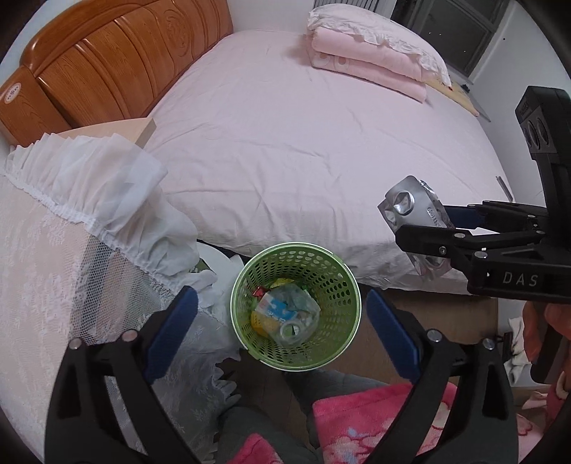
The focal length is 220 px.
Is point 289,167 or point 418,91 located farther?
point 418,91

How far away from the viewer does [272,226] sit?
51.5 cm

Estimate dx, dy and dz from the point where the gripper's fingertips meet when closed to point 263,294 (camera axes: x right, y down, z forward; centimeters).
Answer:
(-5.2, 15.4, 51.9)

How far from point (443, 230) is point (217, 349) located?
52.7cm

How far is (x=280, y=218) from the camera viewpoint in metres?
0.516

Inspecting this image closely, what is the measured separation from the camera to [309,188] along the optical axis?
54.3 cm

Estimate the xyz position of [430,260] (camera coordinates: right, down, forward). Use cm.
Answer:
(10.1, 1.9, 12.3)

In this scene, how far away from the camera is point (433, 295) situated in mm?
949

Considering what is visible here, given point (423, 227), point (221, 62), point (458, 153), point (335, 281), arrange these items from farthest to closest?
point (221, 62)
point (458, 153)
point (335, 281)
point (423, 227)

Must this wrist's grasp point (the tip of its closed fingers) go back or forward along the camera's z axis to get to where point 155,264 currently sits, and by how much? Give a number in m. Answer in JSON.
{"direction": "forward", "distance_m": 0.094}

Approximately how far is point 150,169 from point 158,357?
0.560ft

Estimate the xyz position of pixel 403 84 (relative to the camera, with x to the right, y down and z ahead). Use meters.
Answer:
(0.612, -0.744, 0.786)

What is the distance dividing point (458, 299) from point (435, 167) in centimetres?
85.9

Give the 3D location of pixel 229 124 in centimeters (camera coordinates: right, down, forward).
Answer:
(-15.9, -33.4, 60.9)

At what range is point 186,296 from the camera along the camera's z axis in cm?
9.8

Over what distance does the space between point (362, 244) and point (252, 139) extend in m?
0.417

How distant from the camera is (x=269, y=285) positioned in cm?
66.8

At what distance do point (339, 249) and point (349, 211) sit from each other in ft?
0.323

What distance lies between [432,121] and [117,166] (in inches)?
47.05

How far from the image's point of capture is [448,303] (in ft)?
3.066

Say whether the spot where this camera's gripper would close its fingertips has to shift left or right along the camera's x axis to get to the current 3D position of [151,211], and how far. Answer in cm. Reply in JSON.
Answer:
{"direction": "left", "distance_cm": 14.8}

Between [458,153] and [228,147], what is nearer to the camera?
[228,147]

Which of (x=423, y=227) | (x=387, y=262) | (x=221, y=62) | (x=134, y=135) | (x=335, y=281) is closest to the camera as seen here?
(x=423, y=227)

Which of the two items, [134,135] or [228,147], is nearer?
[134,135]

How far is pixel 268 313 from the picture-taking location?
0.574 meters

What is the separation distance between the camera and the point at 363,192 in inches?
21.83

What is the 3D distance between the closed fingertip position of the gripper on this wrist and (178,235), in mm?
178
